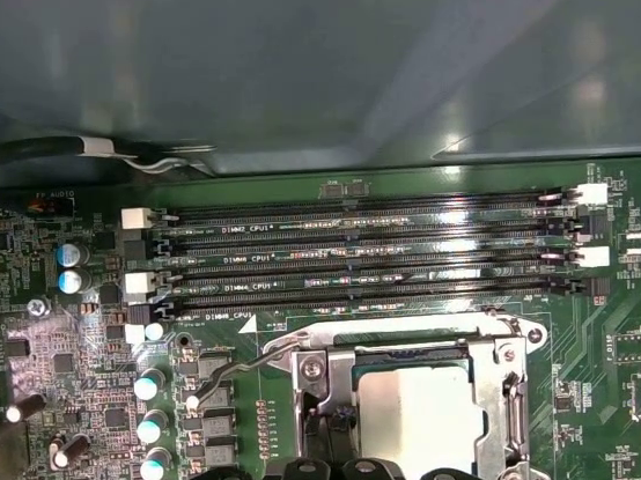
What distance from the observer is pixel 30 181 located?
0.142 m

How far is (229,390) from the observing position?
0.158 m

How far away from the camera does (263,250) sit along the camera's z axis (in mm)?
161

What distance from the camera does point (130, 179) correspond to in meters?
0.154

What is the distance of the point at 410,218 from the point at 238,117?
8.3 cm

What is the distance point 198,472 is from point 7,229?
0.362 feet

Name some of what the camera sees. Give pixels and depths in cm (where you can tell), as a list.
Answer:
- cpu [417, 412]: 15.9 cm
- thin wire lever [237, 366]

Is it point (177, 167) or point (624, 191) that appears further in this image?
point (624, 191)

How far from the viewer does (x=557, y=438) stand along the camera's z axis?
17.2 cm

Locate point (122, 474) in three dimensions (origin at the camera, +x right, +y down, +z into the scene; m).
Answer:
(-0.072, 0.085, 0.159)

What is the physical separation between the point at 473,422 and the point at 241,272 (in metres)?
0.098

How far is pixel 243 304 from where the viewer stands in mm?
161

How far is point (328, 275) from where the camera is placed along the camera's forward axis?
163 millimetres

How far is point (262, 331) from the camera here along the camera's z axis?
0.533 ft

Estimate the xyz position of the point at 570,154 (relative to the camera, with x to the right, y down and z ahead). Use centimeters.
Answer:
(8.8, -3.0, 16.5)

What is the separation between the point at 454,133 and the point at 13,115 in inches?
4.03
